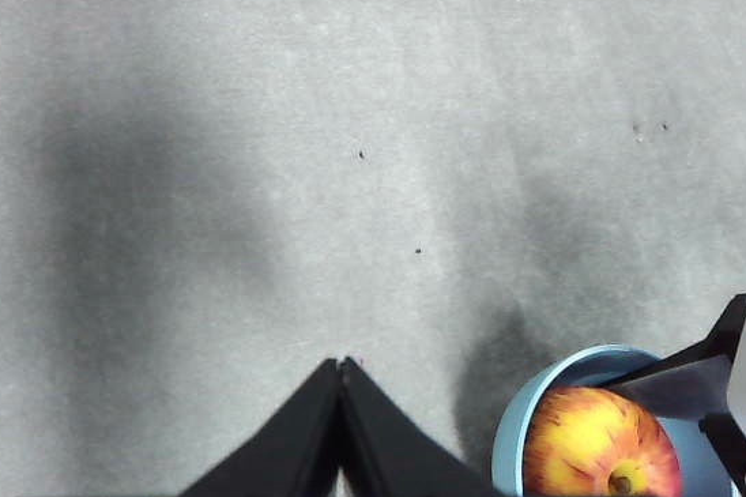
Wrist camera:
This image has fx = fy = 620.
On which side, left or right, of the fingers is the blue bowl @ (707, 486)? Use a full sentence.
To center on the blue bowl @ (707, 486), the arm must translate right.
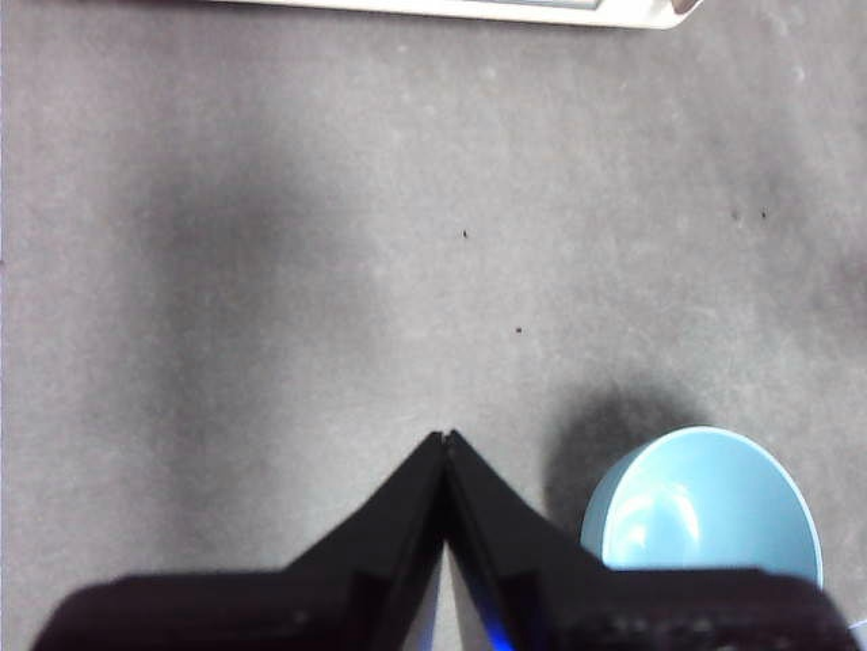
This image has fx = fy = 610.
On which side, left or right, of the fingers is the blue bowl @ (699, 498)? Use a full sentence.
To center on the blue bowl @ (699, 498), the arm must translate right.
